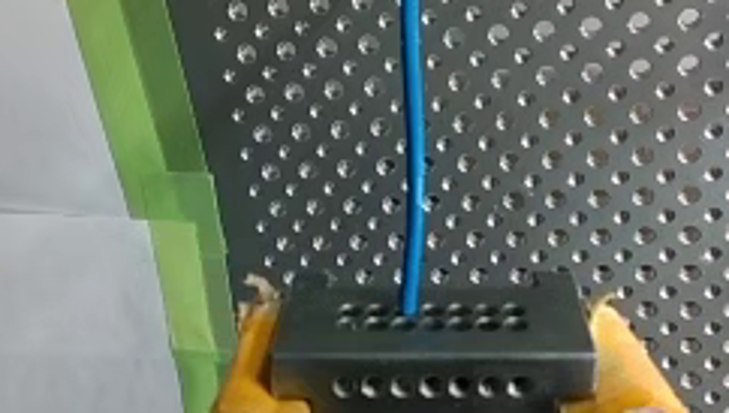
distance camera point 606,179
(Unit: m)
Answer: 0.413 m
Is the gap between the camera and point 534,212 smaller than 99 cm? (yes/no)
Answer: Yes
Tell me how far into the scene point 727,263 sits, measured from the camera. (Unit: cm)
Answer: 41.5 cm
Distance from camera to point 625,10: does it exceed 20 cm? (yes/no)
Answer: Yes
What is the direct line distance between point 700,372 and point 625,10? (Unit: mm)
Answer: 185 mm
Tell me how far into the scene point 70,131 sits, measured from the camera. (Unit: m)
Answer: 0.476 m
